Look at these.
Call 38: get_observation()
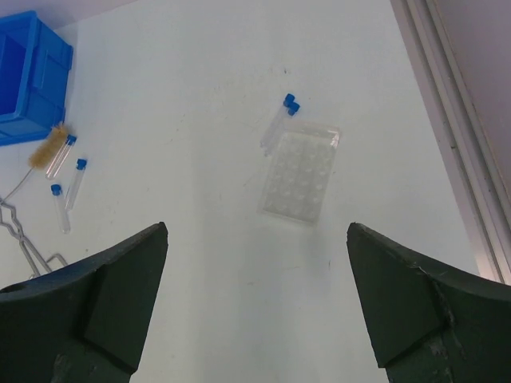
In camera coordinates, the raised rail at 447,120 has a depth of 16 inches.
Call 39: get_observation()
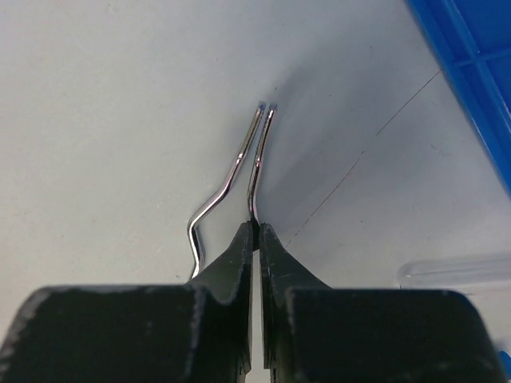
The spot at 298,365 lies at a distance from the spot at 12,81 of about 7 inches.
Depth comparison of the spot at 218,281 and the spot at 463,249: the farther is the spot at 463,249.
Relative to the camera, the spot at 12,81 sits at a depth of 6 inches.
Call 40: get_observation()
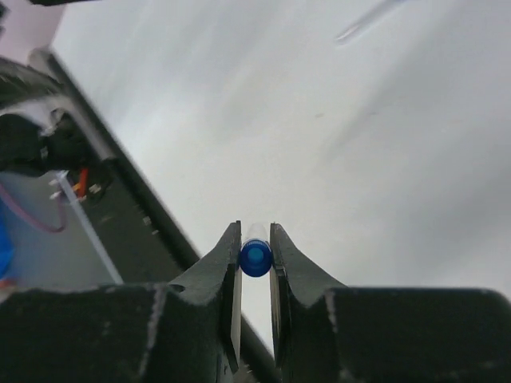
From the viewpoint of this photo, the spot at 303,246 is 14 inches away.
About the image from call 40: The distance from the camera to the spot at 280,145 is 15 inches.
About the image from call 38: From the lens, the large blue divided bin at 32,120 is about 19 inches away.
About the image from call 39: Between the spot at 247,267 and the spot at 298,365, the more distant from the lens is the spot at 247,267.
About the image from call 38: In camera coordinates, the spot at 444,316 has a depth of 3 inches.
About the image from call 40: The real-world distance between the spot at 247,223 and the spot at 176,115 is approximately 8 inches.
